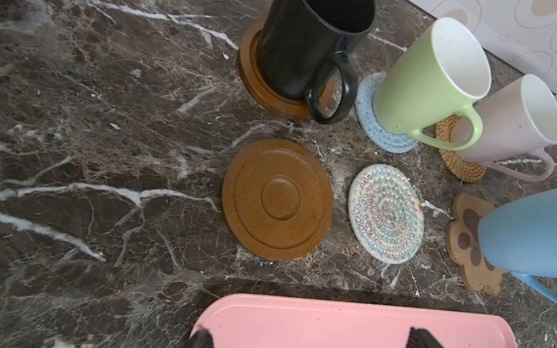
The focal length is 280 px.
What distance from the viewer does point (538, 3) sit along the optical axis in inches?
17.68

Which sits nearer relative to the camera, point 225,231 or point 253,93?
point 225,231

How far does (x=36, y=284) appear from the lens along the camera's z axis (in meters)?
0.20

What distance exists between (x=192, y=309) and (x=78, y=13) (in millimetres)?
247

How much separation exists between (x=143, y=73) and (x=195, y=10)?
8.7cm

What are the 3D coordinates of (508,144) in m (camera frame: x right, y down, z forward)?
(0.273, -0.033, 0.304)

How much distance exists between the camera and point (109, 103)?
24.8 centimetres

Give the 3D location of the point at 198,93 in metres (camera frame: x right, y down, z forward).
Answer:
(-0.072, -0.070, 0.276)

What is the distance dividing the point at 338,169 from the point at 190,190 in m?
0.15

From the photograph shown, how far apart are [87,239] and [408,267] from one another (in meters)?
0.30

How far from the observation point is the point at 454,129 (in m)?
0.38

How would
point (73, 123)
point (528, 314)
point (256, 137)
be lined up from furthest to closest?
1. point (528, 314)
2. point (256, 137)
3. point (73, 123)

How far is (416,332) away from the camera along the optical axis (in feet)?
0.28

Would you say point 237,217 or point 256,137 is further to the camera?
point 256,137

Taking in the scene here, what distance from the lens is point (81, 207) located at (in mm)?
220

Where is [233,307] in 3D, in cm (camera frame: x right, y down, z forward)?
(-3.5, 10.1, 22.7)

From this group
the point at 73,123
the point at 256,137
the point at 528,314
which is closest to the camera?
the point at 73,123

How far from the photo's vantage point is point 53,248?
208mm

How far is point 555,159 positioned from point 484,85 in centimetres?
39.7

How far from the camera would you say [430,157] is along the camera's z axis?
362 mm

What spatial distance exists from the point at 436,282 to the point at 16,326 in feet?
1.22

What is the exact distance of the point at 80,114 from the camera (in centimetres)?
23.8

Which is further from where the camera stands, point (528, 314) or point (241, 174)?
point (528, 314)
